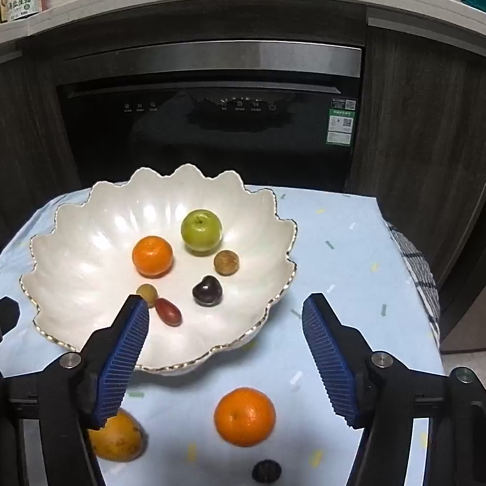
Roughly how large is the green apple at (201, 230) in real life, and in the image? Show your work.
Physical span ≈ 4.9 cm
Endpoints: (201, 209), (201, 252)
Span in the image = 252 − 209 = 43 px
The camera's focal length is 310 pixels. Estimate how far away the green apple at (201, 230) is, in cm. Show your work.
Depth = focal length × physical span ÷ span in the image = 310 × 4.9 ÷ 43 = 35.3 cm
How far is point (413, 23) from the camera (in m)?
0.336
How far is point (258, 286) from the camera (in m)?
0.300
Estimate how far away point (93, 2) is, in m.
0.387
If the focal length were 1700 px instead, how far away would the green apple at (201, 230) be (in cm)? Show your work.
Depth = focal length × physical span ÷ span in the image = 1700 × 4.9 ÷ 43 = 193.7 cm
